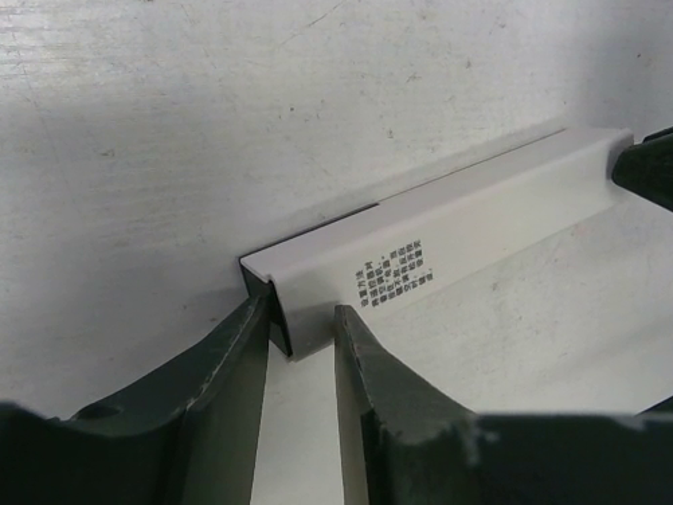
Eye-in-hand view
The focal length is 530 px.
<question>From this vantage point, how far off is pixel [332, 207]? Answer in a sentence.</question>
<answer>The depth of pixel [332, 207] is 6.8 inches.</answer>
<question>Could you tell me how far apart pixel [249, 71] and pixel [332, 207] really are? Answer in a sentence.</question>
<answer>The straight-line distance between pixel [249, 71] and pixel [332, 207] is 1.9 inches.</answer>
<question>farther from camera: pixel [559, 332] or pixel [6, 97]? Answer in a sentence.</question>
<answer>Between pixel [559, 332] and pixel [6, 97], the one lying at greater depth is pixel [559, 332].</answer>
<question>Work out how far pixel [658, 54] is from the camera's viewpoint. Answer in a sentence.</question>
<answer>The distance from the camera to pixel [658, 54] is 9.4 inches.</answer>
